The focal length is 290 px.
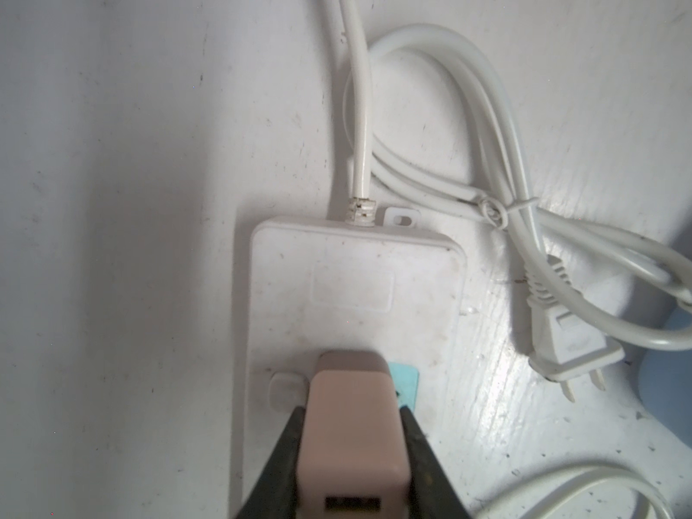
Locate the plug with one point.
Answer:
[351, 431]

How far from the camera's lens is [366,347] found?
0.107 metres

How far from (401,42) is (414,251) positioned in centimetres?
7.3

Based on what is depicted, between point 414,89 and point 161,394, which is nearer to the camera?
point 414,89

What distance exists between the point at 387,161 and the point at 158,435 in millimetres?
178

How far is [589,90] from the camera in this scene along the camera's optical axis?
4.35 inches

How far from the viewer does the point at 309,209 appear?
130mm

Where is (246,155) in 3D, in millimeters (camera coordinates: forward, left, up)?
(129, 44, 43)

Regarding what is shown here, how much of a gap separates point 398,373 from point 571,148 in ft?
0.354

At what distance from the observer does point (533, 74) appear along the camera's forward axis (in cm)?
11.2

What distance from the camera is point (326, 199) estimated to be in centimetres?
12.8

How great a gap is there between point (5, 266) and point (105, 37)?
120mm

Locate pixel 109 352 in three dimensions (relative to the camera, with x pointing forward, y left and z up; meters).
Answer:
(0.155, 0.123, -0.045)

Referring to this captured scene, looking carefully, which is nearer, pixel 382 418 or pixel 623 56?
pixel 382 418

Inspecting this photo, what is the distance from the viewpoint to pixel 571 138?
11.4 cm

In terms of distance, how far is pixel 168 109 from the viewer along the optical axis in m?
0.129

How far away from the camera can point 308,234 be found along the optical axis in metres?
0.102
